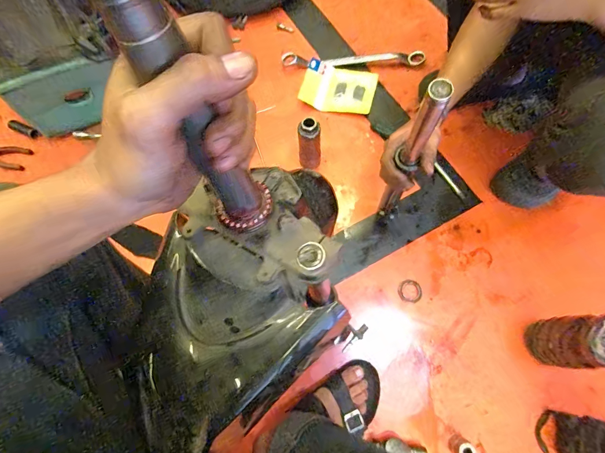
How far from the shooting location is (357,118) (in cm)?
89.3

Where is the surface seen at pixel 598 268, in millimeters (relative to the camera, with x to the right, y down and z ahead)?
(692, 99, 760)

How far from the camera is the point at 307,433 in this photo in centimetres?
49.6

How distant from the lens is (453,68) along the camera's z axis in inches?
21.91

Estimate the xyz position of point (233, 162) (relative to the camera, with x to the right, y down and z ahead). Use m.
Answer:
(-0.043, -0.040, 0.205)

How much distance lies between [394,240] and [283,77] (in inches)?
22.18

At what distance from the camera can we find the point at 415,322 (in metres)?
0.694

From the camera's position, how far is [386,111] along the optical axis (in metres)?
0.957

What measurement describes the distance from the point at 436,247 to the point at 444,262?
0.039 metres

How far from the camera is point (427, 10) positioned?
99.6 cm

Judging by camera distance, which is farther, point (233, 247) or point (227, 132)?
point (233, 247)

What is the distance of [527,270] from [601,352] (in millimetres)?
268

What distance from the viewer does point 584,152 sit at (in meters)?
0.693

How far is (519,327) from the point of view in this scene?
694mm

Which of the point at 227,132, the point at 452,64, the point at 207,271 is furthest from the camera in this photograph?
the point at 452,64

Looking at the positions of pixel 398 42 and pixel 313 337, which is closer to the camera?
pixel 313 337

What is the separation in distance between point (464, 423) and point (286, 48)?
106.4cm

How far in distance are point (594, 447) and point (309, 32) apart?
4.139 ft

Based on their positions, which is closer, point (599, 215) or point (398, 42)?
point (599, 215)

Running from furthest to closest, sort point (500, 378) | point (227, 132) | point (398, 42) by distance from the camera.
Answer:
point (398, 42), point (500, 378), point (227, 132)

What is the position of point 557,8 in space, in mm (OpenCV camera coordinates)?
(361, -308, 462)

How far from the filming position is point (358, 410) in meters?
0.604

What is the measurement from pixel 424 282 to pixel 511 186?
318 millimetres
